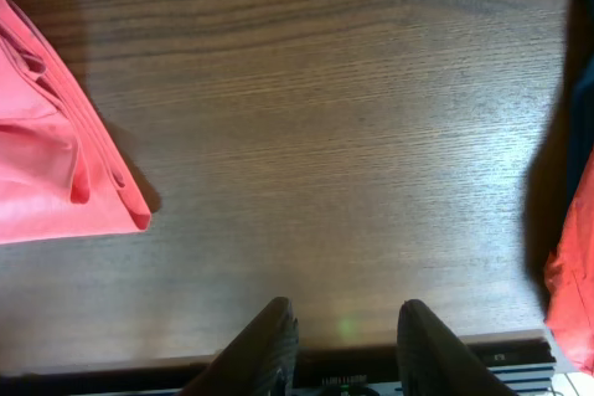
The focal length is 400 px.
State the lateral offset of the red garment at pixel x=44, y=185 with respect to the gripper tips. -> left 0.199 metres
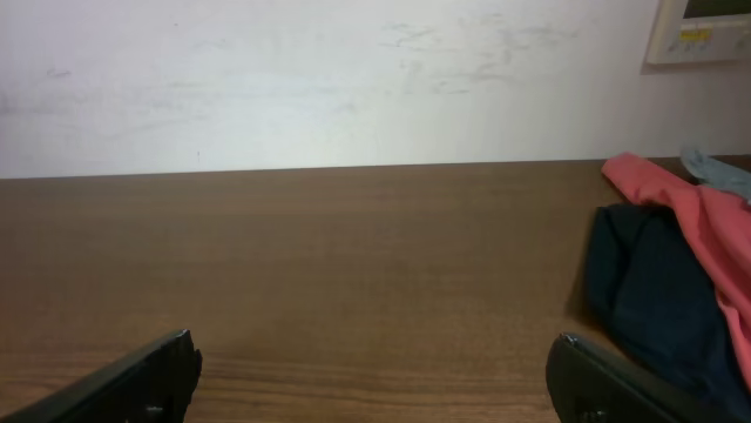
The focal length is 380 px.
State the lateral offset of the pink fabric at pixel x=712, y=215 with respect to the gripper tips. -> right 0.316 metres
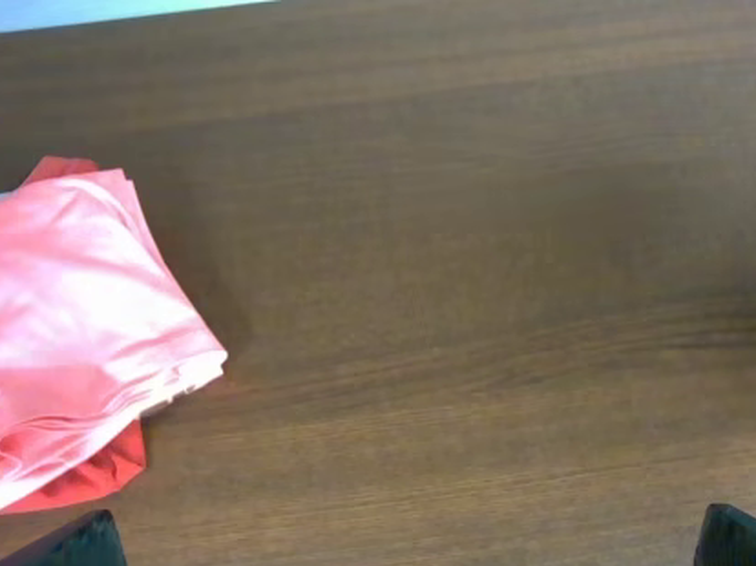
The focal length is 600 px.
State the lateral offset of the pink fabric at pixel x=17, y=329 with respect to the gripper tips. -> left 0.221 metres
